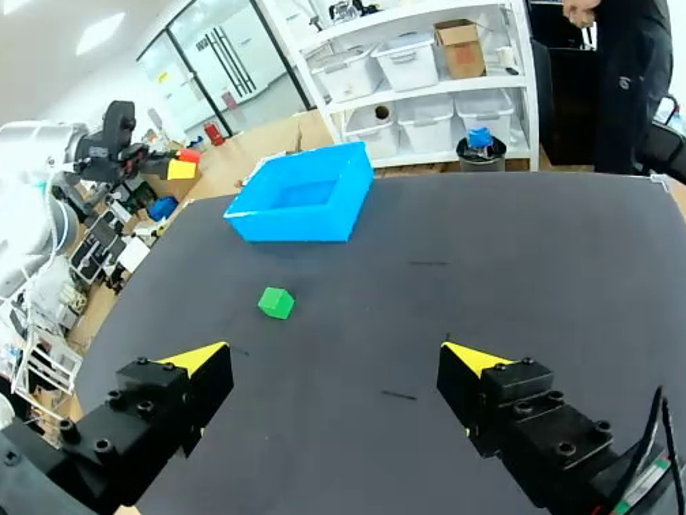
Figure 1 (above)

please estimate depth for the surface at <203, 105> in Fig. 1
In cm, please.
roughly 364.7 cm
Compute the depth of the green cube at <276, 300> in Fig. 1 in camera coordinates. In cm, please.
roughly 35.5 cm
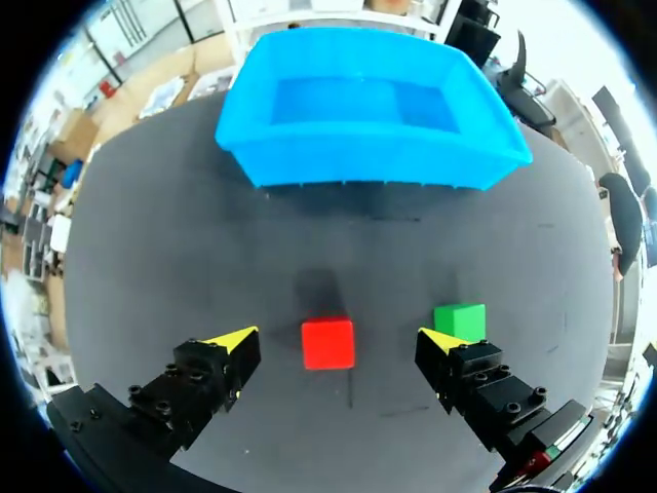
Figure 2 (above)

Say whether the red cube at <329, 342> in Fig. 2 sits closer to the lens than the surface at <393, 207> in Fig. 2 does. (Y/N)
Y
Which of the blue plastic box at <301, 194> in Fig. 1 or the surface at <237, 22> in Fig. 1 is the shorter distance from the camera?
the blue plastic box at <301, 194> in Fig. 1
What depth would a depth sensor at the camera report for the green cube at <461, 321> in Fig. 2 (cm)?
roughly 12.6 cm
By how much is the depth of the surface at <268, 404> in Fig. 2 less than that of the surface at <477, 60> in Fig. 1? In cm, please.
83.8 cm
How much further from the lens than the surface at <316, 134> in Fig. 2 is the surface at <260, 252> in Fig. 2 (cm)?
roughly 5.3 cm
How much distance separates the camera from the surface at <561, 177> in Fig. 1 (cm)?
roughly 32.7 cm
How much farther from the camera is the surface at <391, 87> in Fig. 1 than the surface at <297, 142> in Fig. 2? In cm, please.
112.4 cm
